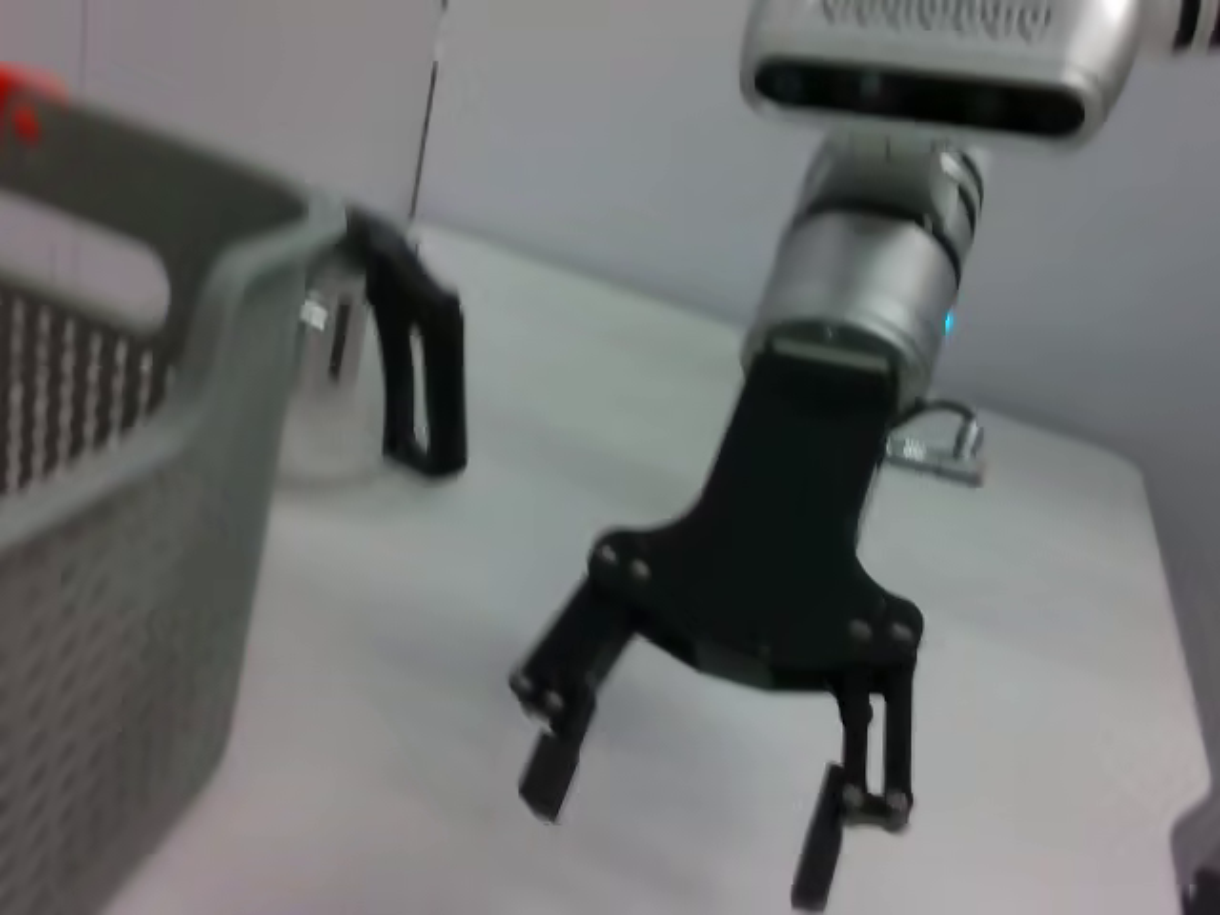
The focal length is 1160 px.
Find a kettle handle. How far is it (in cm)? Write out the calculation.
Pixel: (408, 300)
Edge pixels: (392, 225), (441, 478)
Size in pixels = sqrt((441 - 392)^2 + (478 - 225)^2) = 258 px
Physical size ≈ 11.5 cm
Depth = focal length * physical size / size in pixels = 1160 * 11.5 / 258 = 51.7 cm
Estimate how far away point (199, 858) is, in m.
0.349
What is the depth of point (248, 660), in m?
0.432
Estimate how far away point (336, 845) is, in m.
0.365
